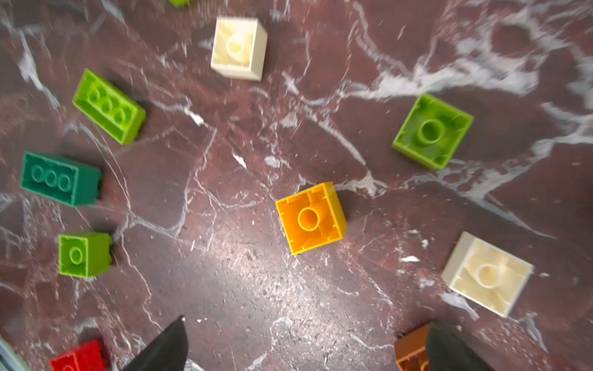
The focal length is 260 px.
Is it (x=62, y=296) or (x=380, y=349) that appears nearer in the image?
(x=380, y=349)

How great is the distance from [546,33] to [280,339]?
263mm

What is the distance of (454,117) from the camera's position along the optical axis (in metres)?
0.148

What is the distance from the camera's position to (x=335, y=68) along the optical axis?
0.188 meters

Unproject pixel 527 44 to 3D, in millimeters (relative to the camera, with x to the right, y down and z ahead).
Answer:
(143, -81, 156)

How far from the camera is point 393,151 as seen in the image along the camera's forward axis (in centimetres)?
17.9

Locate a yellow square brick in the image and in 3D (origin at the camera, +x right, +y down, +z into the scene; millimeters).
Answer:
(310,217), at (8, 18, 158)

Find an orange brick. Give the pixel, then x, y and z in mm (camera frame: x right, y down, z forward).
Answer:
[413, 361], at (73, 102, 161)

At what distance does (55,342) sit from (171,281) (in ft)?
0.506

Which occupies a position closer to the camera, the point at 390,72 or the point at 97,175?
the point at 390,72

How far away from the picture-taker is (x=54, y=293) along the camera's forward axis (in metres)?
0.268

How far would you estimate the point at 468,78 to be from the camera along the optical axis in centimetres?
16.5

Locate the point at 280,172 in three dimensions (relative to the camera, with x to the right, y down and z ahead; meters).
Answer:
(-0.012, -0.009, 0.201)

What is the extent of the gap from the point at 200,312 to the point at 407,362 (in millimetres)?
163

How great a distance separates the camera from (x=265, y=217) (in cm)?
20.6

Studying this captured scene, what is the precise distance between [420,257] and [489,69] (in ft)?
0.400

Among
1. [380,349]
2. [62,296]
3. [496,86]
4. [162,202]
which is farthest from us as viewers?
[62,296]

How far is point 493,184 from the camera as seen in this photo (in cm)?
16.3

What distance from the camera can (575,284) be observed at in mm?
153
